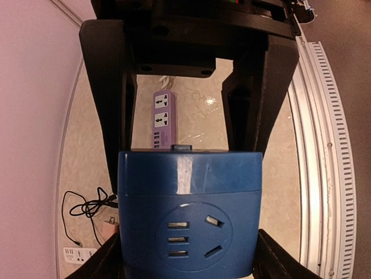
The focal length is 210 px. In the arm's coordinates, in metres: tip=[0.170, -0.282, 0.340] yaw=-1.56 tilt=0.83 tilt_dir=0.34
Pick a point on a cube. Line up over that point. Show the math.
Cube: pixel (188, 215)
Spot straight below the gripper: (188, 241)
Gap right in the image ≈ 0.010 m
Gap up in the image ≈ 0.015 m
Image right, in the arm's axes = (cos(yaw), sin(yaw)) = (cos(-1.56), sin(-1.56)) = (0.011, -1.000)
Image up, in the arm's axes = (-sin(yaw), cos(yaw)) = (1.000, 0.011)
Move = gap right × image right + gap up × image up = 0.010 × (0.011, -1.000) + 0.015 × (1.000, 0.011) = (0.015, -0.010) m
Goal = tip + move = (0.170, -0.282) + (0.015, -0.010) = (0.185, -0.292) m
Distance to move = √(0.015² + (-0.010)²) = 0.018 m
Lined up before the move (within 0.02 m)? 0.018 < 0.02, so yes
